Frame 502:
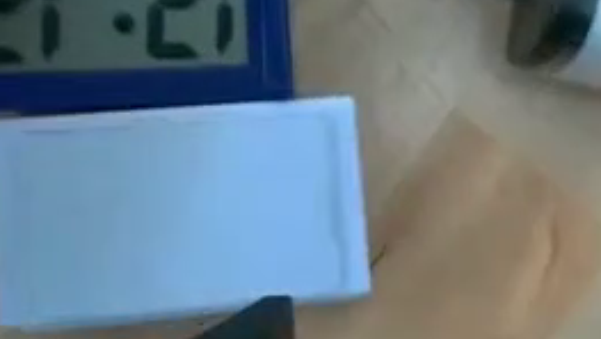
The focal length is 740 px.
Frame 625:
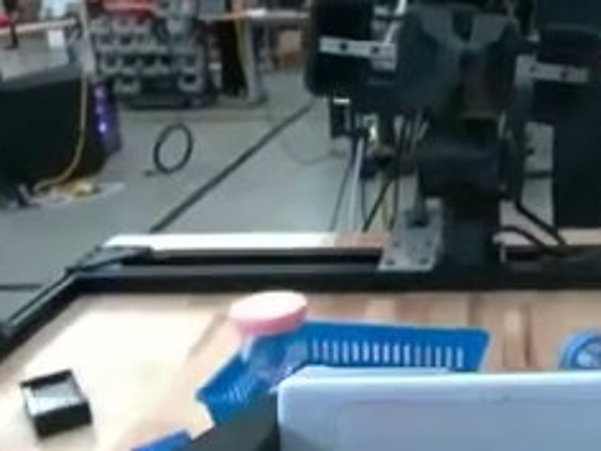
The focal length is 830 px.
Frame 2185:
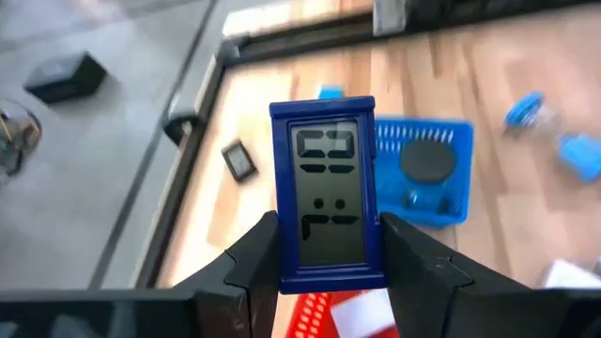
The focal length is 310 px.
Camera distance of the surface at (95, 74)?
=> ~241.4 cm.
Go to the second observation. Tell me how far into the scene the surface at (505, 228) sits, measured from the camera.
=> ~74.9 cm.
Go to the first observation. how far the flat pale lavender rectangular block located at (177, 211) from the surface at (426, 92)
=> ~5.0 cm.
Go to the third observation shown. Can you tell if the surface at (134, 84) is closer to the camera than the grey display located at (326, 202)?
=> No.
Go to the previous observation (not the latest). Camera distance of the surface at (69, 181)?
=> ~473.5 cm.
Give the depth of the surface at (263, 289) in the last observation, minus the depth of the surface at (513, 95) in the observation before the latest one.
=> -44.8 cm.
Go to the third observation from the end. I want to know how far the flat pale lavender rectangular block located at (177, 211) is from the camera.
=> ~12.6 cm.
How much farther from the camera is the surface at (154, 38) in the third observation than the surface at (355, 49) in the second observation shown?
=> 202.2 cm.
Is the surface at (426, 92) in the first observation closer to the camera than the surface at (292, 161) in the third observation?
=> No.
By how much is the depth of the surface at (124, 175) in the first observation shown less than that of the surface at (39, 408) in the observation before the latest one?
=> 45.3 cm.
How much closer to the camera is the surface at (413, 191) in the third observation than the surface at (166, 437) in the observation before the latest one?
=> 20.5 cm.
